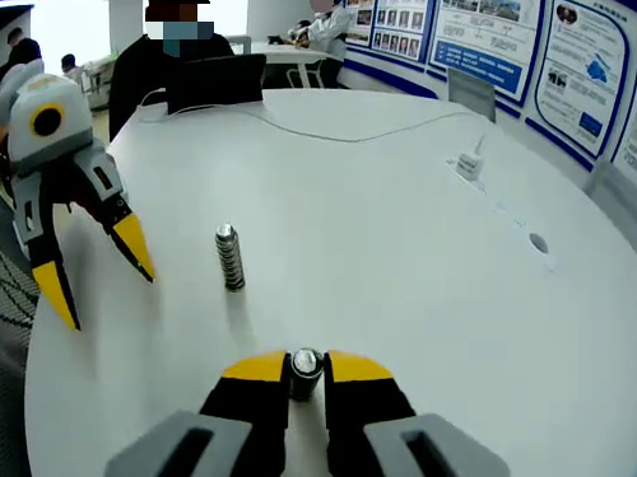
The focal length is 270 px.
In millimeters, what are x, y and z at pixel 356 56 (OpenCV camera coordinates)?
(583, -2670, 3275)

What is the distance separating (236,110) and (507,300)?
578 mm

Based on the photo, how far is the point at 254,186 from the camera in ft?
0.99

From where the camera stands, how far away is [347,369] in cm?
9.5

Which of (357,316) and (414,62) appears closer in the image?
(357,316)

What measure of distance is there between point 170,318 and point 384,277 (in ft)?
0.57

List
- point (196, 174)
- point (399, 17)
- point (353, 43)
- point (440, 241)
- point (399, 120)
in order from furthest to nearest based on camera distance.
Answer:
point (353, 43) → point (399, 17) → point (399, 120) → point (196, 174) → point (440, 241)

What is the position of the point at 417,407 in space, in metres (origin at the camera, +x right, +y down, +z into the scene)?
(0.066, 0.112, 0.143)

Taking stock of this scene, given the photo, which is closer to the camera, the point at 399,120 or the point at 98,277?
the point at 98,277

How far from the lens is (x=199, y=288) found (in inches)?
7.65

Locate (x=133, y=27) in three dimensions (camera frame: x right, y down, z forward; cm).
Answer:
(-272.6, -311.4, 229.7)

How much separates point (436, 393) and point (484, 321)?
8.6 centimetres

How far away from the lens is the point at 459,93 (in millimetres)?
1173

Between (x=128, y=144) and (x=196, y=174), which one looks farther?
(x=128, y=144)

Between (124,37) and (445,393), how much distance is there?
4.82 meters

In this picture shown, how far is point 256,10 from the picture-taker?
294.3 cm

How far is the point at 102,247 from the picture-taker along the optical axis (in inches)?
8.08

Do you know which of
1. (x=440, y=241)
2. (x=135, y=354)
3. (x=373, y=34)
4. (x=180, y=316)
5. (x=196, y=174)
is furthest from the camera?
(x=373, y=34)

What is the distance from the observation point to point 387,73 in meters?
2.81

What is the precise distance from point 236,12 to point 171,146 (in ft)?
13.87

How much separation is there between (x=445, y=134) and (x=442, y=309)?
49.6cm

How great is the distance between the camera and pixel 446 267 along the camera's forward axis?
0.783 ft

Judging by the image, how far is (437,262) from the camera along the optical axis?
24.3 cm
